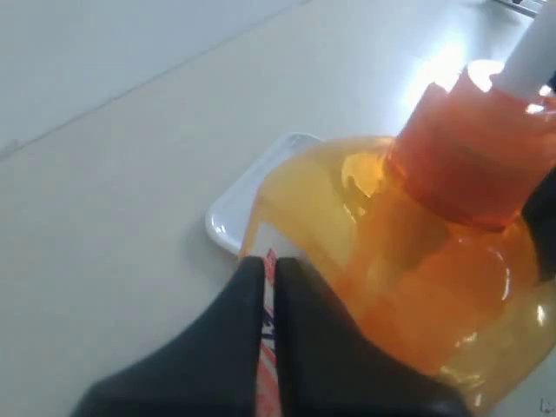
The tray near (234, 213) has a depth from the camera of 382 mm.
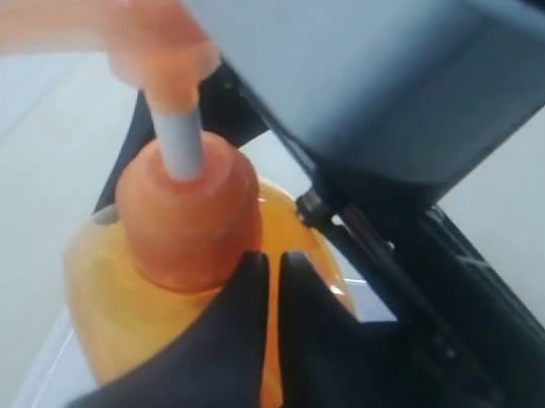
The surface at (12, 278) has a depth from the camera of 397 mm.
